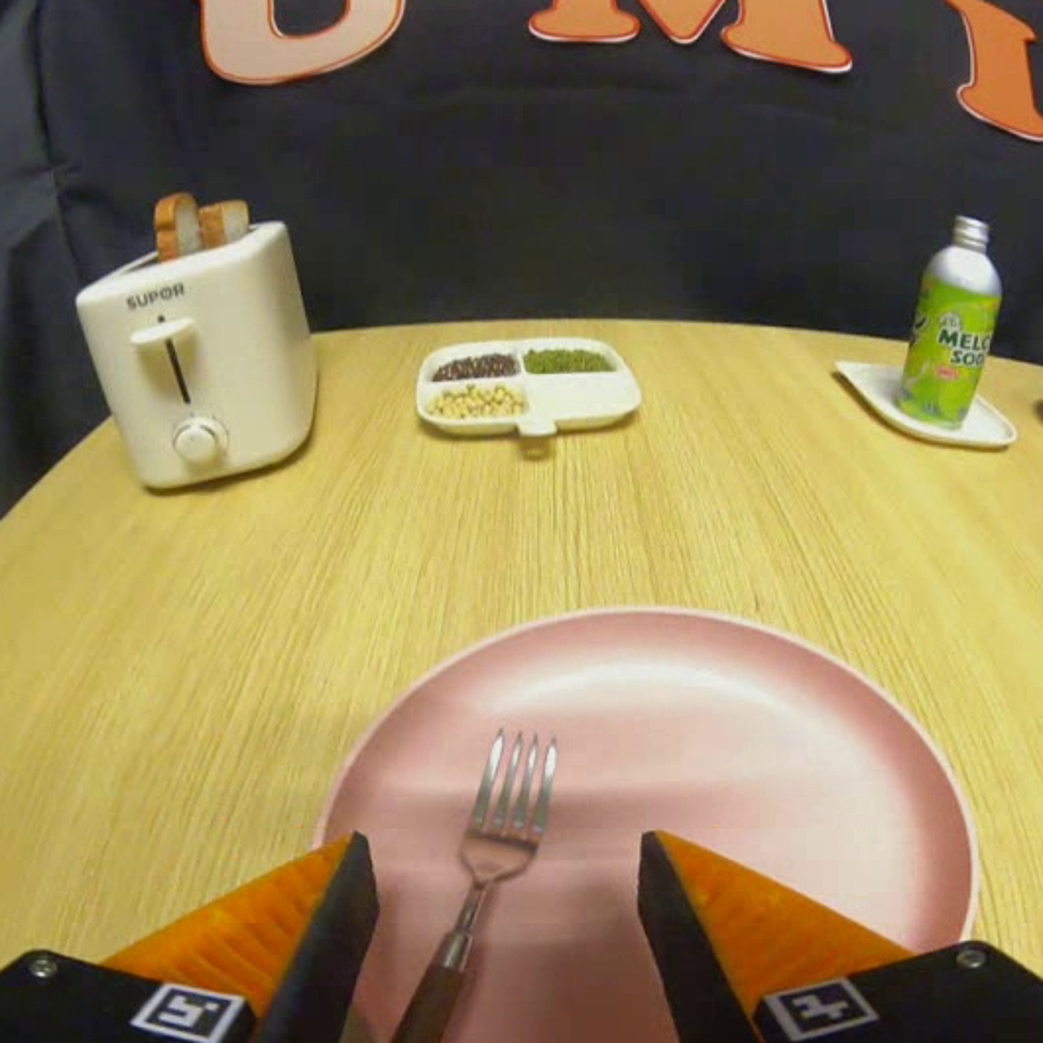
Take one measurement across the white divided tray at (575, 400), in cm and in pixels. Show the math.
Actual span ≈ 16.3 cm
Opposite edges: (416, 386), (638, 386)
Span in the image = 638 - 416 = 222 px
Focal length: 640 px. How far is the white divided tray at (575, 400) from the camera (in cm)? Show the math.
Distance = focal length · actual span / span in the image = 640 · 16.3 / 222 = 47.0 cm
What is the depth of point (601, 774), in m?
0.216
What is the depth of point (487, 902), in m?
0.182
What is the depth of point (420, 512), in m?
0.357
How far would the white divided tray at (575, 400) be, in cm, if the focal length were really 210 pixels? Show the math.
Distance = focal length · actual span / span in the image = 210 · 16.3 / 222 = 15.4 cm
